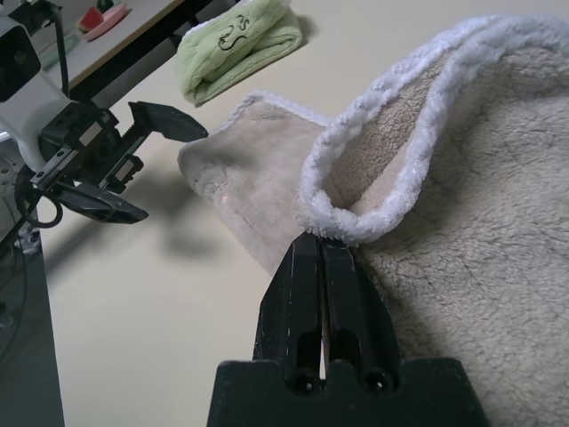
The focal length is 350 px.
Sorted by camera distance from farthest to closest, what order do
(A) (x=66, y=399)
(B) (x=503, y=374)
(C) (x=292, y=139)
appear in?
(C) (x=292, y=139), (A) (x=66, y=399), (B) (x=503, y=374)

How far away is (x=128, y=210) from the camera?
0.776 ft

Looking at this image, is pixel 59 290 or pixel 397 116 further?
pixel 59 290

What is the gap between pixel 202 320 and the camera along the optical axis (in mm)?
231

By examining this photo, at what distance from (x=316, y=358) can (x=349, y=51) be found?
360 millimetres

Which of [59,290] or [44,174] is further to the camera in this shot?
[59,290]

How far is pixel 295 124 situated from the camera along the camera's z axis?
12.35 inches

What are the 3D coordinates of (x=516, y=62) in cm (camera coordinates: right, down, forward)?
(8.1, -5.1, 11.8)

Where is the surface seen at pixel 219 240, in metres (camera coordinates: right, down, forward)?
(-0.047, 0.021, 0.272)

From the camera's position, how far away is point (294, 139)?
301mm

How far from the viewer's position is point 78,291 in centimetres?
31.4

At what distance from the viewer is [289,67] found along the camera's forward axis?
0.408m

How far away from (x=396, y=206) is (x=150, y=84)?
0.587 m

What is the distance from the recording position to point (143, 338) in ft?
0.800

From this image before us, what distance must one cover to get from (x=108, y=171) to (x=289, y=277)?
23.9 centimetres

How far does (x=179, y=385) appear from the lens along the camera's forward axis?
8.18 inches

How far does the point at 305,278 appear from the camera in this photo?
0.311 feet

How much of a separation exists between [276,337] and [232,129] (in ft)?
0.977

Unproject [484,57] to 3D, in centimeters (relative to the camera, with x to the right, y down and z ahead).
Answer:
(6.9, -5.2, 11.7)

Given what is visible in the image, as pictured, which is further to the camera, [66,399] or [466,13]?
[466,13]

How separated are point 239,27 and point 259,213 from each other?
273mm

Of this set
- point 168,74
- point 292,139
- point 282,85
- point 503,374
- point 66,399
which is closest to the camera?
point 503,374

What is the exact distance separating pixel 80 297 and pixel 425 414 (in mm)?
322
